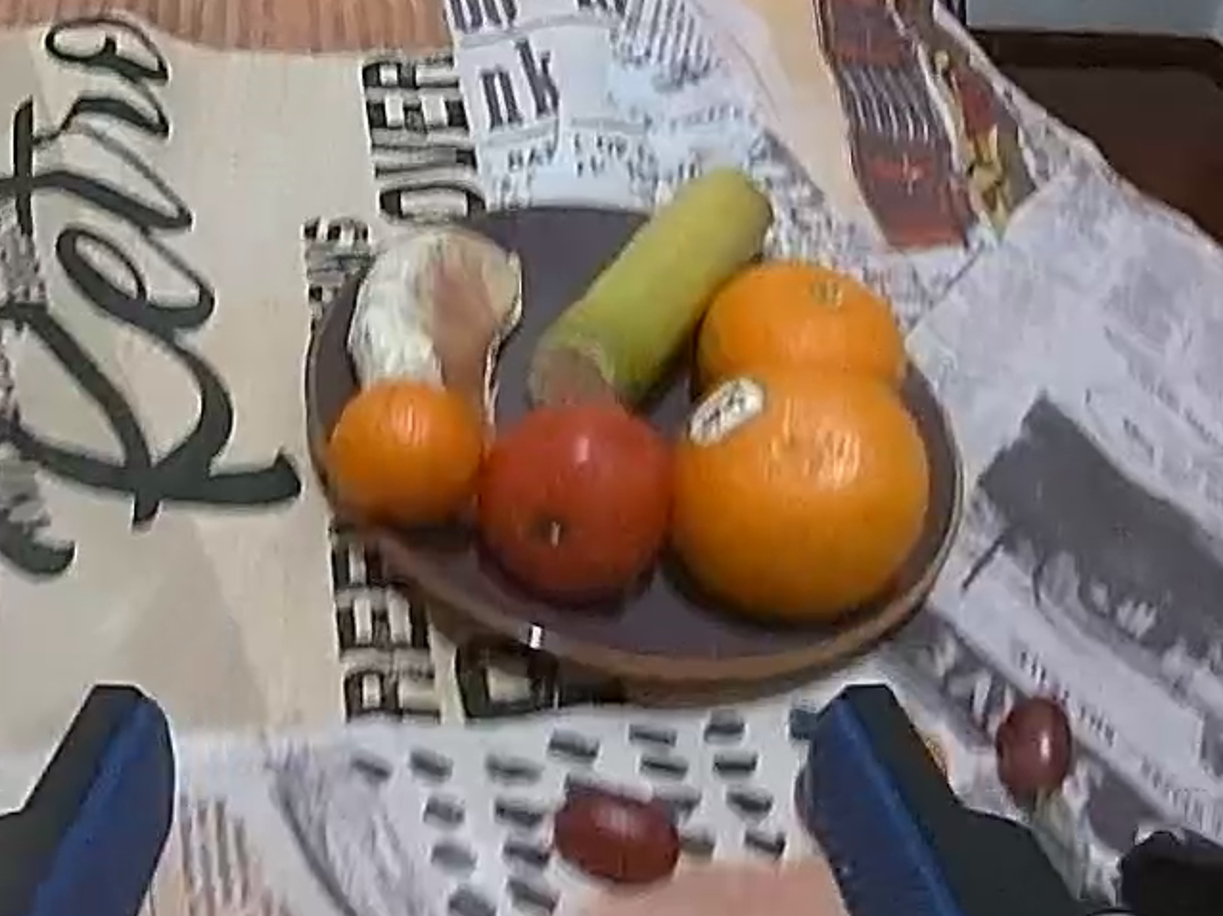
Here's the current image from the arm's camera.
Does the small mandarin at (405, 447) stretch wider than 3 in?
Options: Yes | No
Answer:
No
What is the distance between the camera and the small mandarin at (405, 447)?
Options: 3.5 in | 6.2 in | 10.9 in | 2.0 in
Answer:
10.9 in
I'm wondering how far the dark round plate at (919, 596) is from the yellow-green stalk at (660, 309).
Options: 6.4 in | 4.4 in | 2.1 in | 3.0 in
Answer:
4.4 in
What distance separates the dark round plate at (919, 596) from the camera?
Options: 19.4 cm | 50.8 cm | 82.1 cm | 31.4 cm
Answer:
31.4 cm
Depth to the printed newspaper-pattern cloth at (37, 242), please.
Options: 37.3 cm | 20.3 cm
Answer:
37.3 cm
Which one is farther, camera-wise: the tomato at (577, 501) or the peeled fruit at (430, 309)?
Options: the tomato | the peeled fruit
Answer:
the peeled fruit
